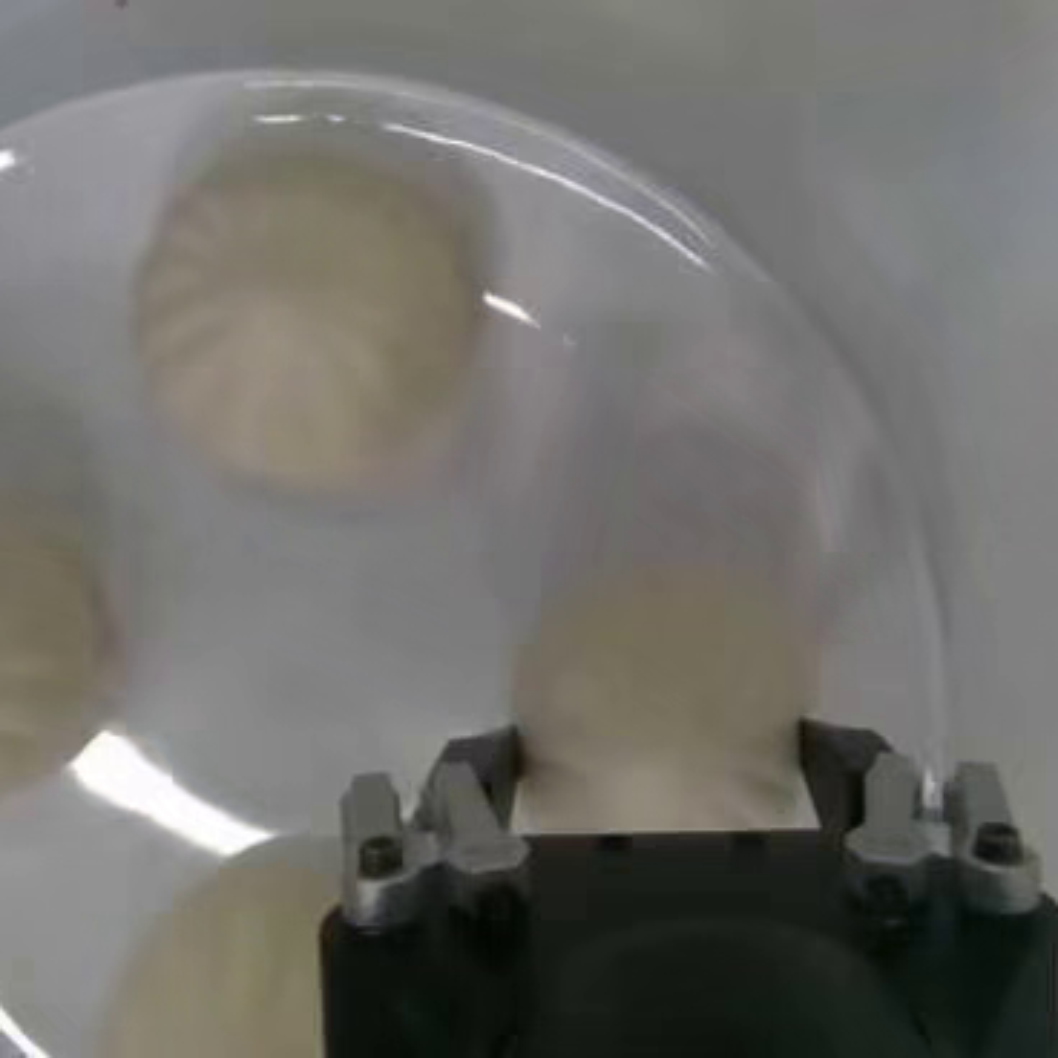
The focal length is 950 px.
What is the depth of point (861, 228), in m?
0.27
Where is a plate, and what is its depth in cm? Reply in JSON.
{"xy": [668, 435], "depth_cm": 25.9}
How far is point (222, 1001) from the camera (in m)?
0.25
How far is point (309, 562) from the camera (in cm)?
25.3
